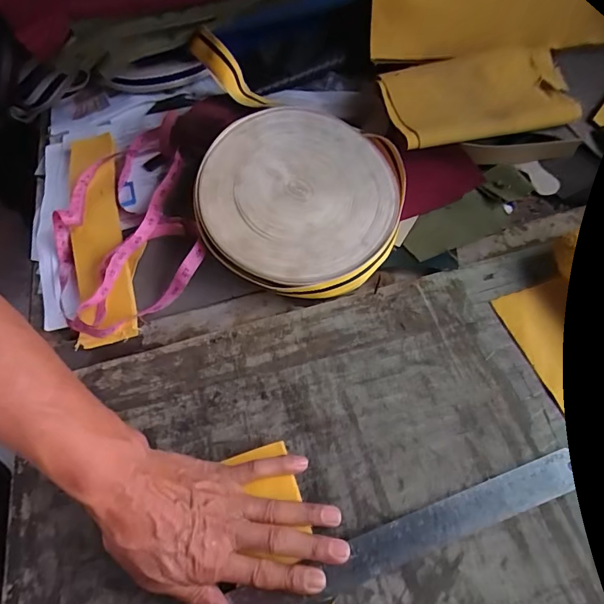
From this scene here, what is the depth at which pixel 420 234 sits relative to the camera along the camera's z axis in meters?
0.498

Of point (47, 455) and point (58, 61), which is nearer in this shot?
point (47, 455)

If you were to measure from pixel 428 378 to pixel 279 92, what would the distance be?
0.479 m

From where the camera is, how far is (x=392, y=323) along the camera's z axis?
0.420 meters

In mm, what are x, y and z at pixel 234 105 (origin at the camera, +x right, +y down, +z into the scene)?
(-87, -253, 551)

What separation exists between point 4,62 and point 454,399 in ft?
2.462

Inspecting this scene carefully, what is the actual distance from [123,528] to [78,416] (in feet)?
0.268

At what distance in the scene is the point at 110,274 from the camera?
45.1cm

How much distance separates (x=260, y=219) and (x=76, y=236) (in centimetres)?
21.9

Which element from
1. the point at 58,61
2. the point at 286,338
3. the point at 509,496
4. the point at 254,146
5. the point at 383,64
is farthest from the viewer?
the point at 383,64

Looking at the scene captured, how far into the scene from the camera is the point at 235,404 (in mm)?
385

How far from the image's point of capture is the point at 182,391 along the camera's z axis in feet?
1.296

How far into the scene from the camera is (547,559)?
1.036 ft

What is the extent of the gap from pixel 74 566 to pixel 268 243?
317 millimetres

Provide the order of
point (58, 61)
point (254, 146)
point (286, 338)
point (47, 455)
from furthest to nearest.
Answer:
1. point (58, 61)
2. point (254, 146)
3. point (286, 338)
4. point (47, 455)

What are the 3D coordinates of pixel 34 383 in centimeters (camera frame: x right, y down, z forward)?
(-15.6, 4.8, 24.9)

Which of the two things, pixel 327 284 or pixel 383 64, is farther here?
pixel 383 64

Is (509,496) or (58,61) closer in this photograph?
(509,496)

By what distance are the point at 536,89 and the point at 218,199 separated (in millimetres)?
430

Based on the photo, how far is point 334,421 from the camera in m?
0.371

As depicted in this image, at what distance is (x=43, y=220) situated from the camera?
532mm

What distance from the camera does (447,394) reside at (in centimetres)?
38.1

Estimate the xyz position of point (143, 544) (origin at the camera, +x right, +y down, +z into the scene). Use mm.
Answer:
(-104, 160, 283)
